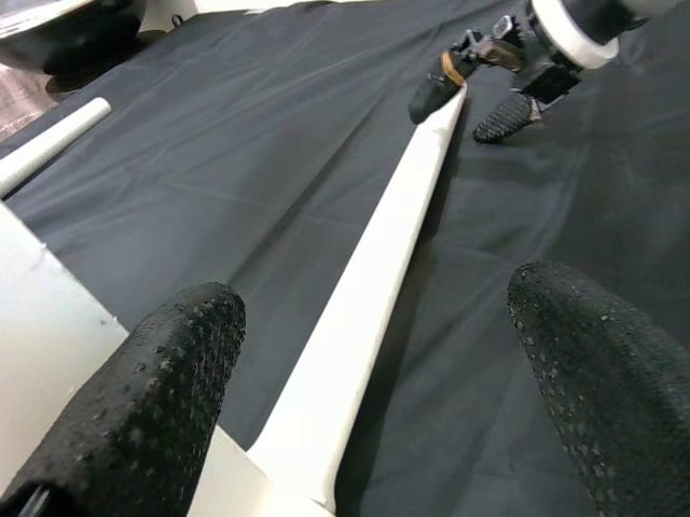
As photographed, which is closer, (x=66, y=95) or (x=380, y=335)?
(x=380, y=335)

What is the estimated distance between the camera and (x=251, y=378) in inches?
10.30

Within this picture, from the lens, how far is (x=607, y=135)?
1.044 feet

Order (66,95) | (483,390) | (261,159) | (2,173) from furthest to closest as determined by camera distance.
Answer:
1. (66,95)
2. (2,173)
3. (261,159)
4. (483,390)

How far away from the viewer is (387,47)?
52.6 cm

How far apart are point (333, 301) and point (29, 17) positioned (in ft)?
2.961

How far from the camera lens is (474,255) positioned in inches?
10.99

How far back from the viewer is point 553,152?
1.057 ft

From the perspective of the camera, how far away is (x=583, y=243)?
262 millimetres

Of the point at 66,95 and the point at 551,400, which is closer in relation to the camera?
the point at 551,400

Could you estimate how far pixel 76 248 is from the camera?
41.9 centimetres

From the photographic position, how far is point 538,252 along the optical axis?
0.267m

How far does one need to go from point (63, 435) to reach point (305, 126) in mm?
428

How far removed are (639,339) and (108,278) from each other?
0.394 m

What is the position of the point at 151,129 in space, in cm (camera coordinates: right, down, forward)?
(-25.3, -16.6, 55.9)

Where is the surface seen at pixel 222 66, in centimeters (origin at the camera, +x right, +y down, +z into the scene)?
(-18.6, -28.4, 64.2)

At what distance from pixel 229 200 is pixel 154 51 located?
573 millimetres
